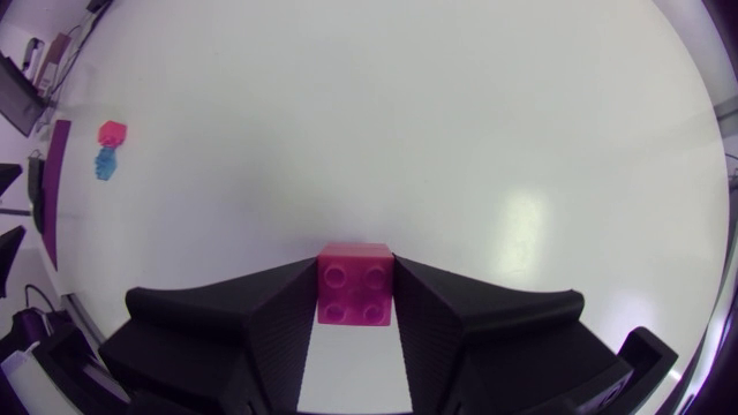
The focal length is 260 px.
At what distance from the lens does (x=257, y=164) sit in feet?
0.607

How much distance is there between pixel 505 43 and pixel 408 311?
0.210 m

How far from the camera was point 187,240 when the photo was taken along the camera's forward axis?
0.190 m

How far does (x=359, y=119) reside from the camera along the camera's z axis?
6.94 inches

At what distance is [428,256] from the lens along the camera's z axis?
0.162 m

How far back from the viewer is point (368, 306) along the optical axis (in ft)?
0.348

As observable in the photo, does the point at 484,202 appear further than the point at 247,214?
No

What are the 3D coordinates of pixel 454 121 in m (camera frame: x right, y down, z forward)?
(0.065, -0.049, 0.166)

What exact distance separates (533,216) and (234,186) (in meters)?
0.220

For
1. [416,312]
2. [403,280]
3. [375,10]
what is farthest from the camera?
[375,10]

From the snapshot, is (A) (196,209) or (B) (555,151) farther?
(A) (196,209)

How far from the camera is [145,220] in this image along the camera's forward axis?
20.2 cm

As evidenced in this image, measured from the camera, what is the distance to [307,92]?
0.184 metres

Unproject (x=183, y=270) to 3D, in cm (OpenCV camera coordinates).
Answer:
(-15.6, 6.8, 18.9)

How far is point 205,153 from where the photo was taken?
194 millimetres

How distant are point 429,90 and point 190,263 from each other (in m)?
0.237

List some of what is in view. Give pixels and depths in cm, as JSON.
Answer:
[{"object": "red two-by-two brick", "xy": [354, 286], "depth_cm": 10.6}]

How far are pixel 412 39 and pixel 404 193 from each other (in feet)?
0.394
